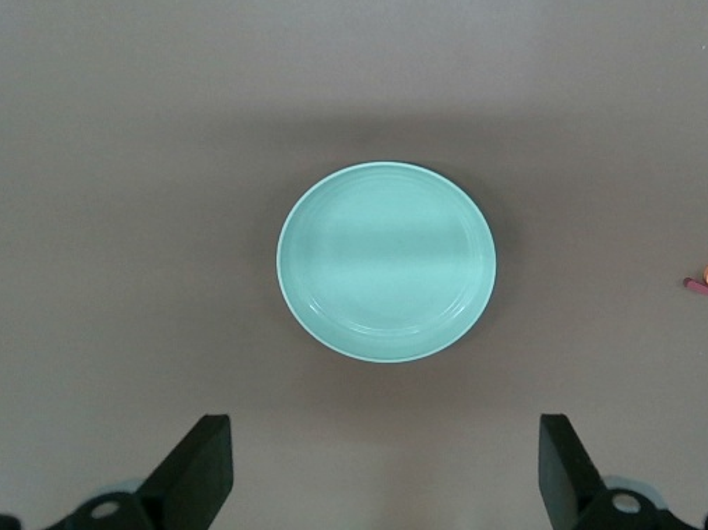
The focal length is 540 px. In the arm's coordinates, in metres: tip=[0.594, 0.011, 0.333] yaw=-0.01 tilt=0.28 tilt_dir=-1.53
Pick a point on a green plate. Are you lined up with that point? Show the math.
Green plate: at (386, 258)
Spot straight below the gripper: (401, 163)
Gap right in the image ≈ -0.017 m
Gap up in the image ≈ -0.094 m
Image right, in the arm's axes = (cos(yaw), sin(yaw)) = (cos(-0.01), sin(-0.01)) = (1.000, -0.010)
Image up, in the arm's axes = (-sin(yaw), cos(yaw)) = (0.010, 1.000)
Move = gap right × image right + gap up × image up = -0.017 × (1.000, -0.010) + (-0.094) × (0.010, 1.000) = (-0.018, -0.094) m
Target = tip + move = (0.594, 0.011) + (-0.018, -0.094) = (0.576, -0.083) m
Length of the move = √((-0.018)² + (-0.094)²) = 0.096 m
Lined up (within 0.02 m)? 0.096 ≥ 0.02, so no
